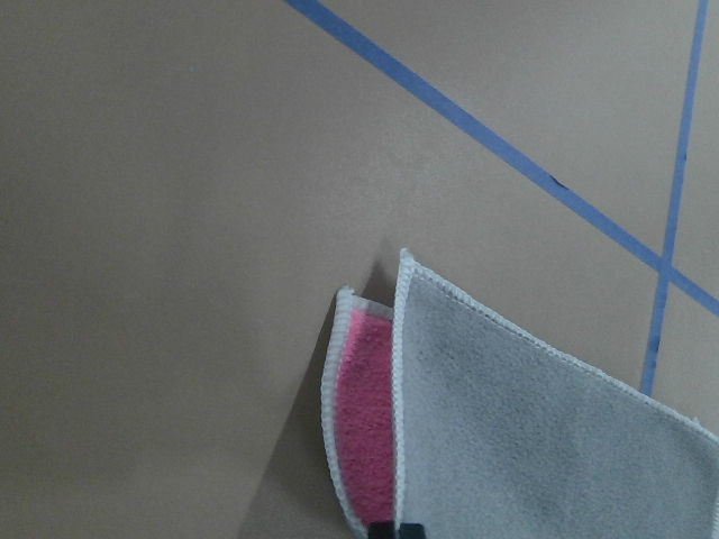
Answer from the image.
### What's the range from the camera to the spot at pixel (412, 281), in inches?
8.5 inches.

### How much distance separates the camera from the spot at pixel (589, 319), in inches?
10.7 inches.

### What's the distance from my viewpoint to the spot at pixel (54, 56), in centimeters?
16.9 centimeters.

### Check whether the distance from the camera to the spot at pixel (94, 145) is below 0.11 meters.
Nope.

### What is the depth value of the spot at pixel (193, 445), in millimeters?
176 millimeters.

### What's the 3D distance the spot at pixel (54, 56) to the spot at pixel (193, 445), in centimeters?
13.6 centimeters.

